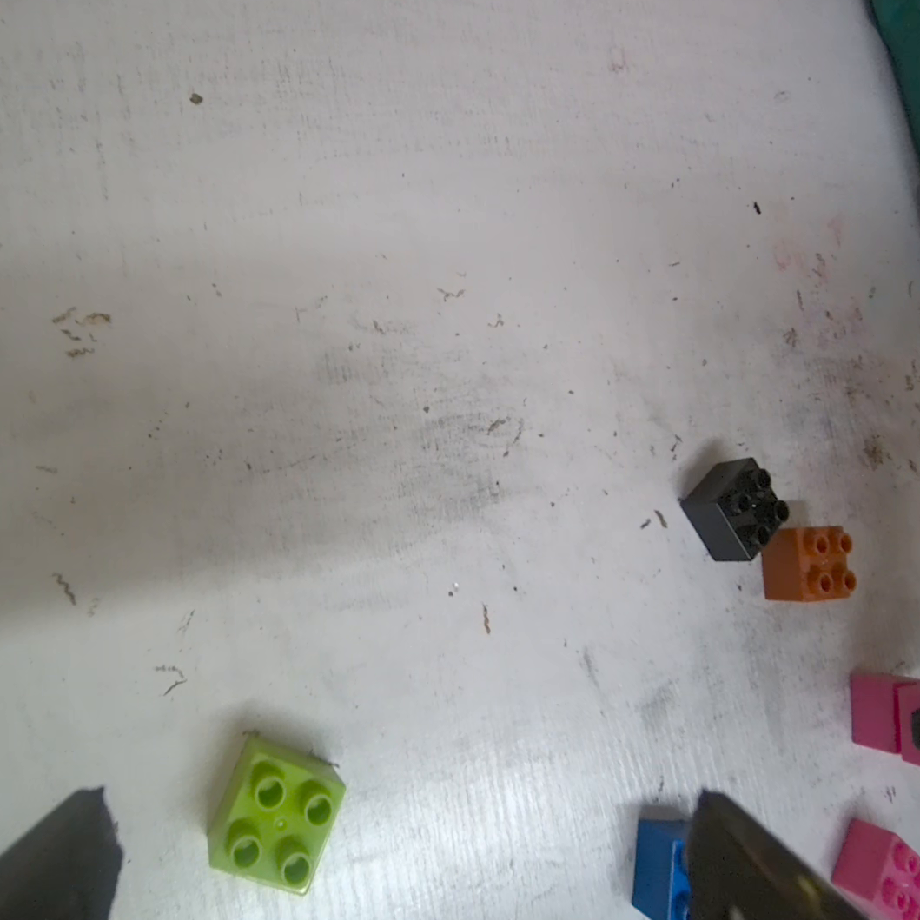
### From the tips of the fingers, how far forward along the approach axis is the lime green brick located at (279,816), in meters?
~0.052 m

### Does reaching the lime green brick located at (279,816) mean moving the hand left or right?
Left

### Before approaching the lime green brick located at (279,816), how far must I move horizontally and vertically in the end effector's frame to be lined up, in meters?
Left 0.036 m, then down 0.072 m

